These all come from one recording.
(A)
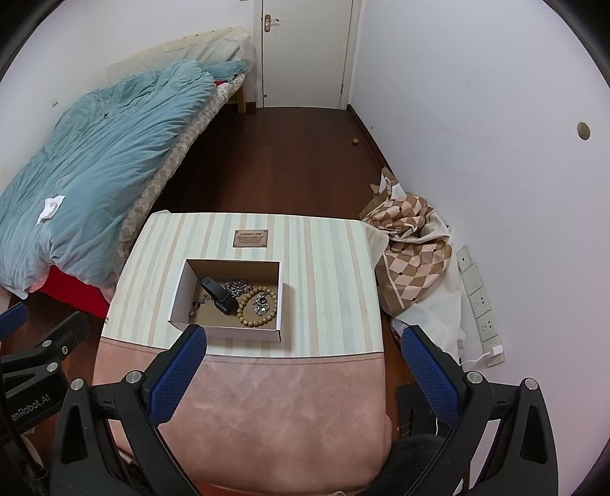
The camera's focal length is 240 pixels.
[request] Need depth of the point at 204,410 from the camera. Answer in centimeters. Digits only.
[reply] 30.5
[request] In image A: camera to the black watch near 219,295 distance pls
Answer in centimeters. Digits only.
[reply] 37.5
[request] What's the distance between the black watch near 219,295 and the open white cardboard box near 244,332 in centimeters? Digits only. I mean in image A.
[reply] 8.1
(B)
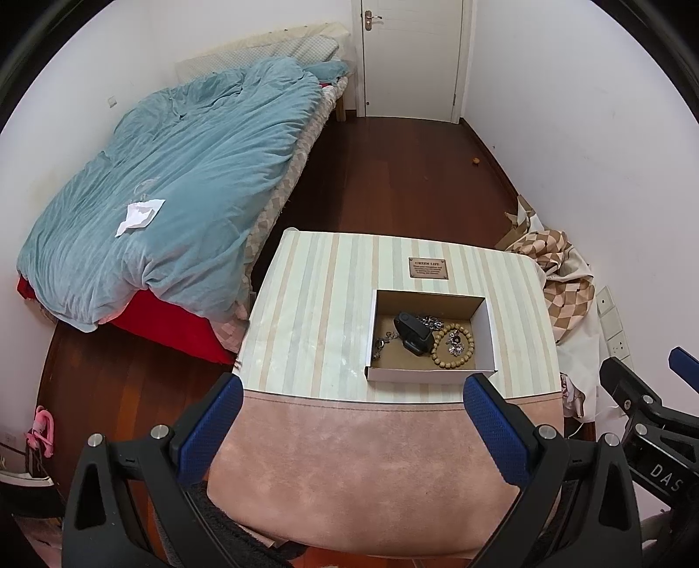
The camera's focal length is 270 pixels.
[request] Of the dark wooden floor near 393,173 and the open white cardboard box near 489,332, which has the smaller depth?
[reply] open white cardboard box
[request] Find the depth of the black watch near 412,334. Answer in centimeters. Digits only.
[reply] 38.6
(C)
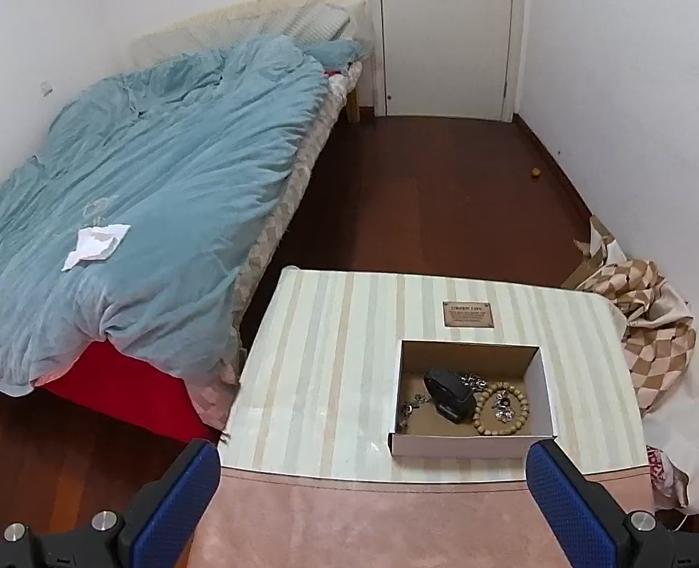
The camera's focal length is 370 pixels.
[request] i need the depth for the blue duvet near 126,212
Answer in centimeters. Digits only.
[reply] 54.1
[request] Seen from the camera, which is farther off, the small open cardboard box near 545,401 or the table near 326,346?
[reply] table
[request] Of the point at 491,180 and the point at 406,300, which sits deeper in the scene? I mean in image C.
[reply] point at 491,180
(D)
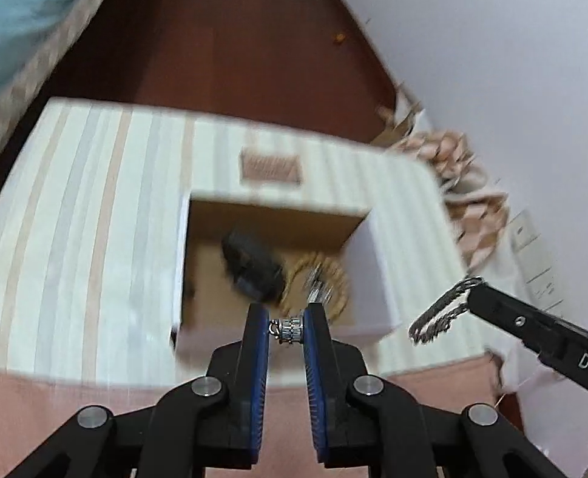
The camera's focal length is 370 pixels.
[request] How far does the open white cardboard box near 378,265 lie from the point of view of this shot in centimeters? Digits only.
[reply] 33.5
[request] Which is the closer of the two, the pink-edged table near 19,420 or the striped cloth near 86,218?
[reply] pink-edged table
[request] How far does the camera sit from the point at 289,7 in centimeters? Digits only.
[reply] 174.9
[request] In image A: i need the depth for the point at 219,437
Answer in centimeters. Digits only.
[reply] 28.1
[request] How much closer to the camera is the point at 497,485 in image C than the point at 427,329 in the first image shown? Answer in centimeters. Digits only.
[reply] 29.6
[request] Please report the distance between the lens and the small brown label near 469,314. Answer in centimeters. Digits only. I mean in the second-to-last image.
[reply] 53.9
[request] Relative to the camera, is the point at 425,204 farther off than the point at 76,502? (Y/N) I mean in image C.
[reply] Y
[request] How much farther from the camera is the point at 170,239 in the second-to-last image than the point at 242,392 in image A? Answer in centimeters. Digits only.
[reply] 17.6
